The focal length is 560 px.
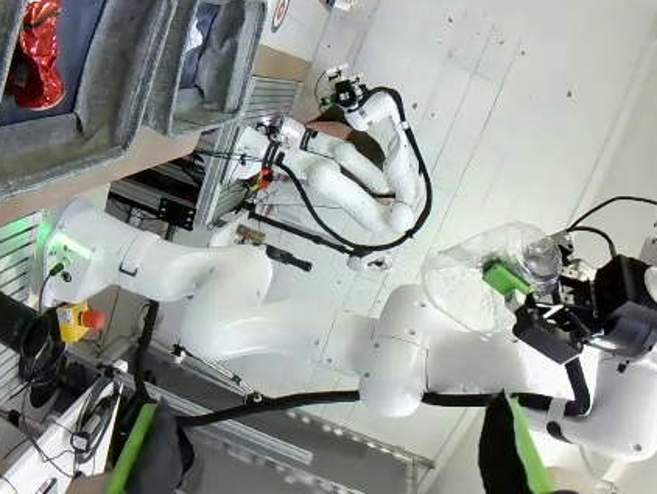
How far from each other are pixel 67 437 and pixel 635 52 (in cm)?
376.1

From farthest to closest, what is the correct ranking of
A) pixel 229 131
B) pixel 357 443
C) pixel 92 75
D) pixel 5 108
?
pixel 357 443 > pixel 229 131 > pixel 92 75 > pixel 5 108

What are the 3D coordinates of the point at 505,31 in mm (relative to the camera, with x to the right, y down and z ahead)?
(1145, -1380, 3338)

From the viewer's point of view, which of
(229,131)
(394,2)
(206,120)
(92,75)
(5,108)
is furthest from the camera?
(394,2)

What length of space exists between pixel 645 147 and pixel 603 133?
49.4cm

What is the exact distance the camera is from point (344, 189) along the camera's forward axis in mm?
2071

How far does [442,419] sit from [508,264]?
13.434 feet

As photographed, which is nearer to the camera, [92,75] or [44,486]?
[92,75]

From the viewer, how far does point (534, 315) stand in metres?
0.44

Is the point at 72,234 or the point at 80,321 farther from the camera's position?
the point at 80,321

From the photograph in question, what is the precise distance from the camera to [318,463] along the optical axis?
4.02m

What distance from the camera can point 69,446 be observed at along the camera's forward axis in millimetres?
1102

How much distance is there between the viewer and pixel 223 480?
3519 millimetres

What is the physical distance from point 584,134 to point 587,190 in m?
0.37

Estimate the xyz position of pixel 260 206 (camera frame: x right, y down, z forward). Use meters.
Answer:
(-0.333, -0.201, 2.770)

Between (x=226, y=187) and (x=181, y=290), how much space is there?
1287 mm

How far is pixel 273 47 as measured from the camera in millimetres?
2039

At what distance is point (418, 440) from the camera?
14.317ft

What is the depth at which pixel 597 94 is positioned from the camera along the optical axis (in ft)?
10.96

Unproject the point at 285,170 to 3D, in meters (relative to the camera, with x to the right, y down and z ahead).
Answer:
(-0.160, -0.289, 2.120)

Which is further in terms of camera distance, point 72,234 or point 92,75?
point 72,234

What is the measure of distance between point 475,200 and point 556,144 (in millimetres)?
666

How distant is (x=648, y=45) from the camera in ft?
10.41
